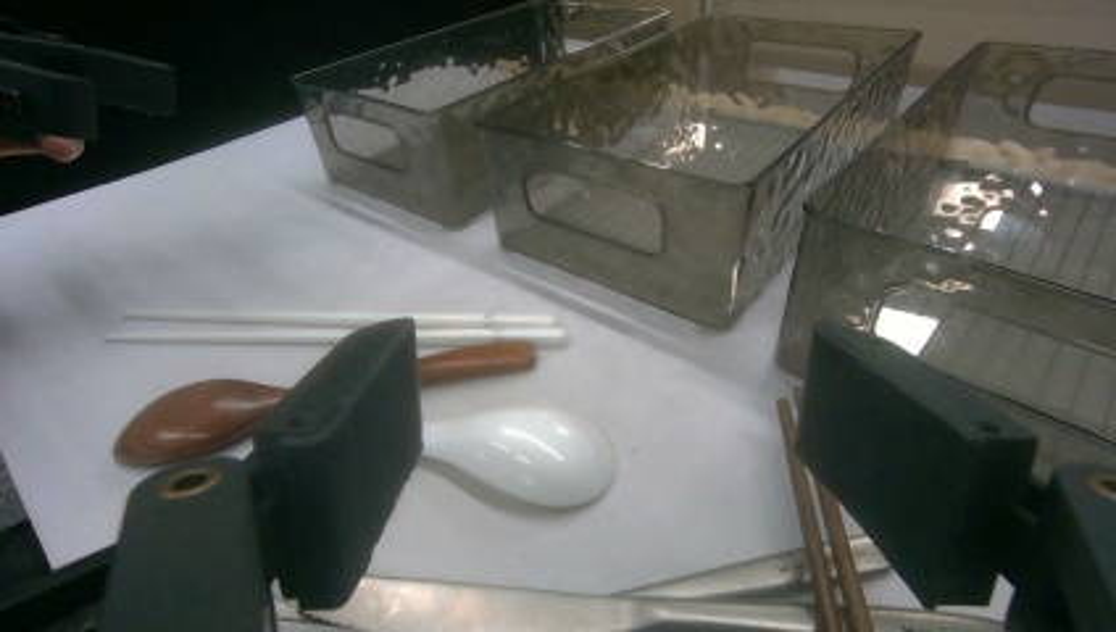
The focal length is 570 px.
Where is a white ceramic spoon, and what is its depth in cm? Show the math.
Location: (527, 456)
Endpoints: (432, 459), (614, 459)
Span in the image = 614 − 432 = 182 px
True span ≈ 7.0 cm
Distance = focal length × true span / span in the image = 570 × 7.0 / 182 = 21.9 cm
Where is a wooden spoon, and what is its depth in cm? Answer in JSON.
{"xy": [209, 409], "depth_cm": 23.9}
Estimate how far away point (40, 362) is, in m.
0.29
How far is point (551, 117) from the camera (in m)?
0.34
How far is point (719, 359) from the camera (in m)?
0.26
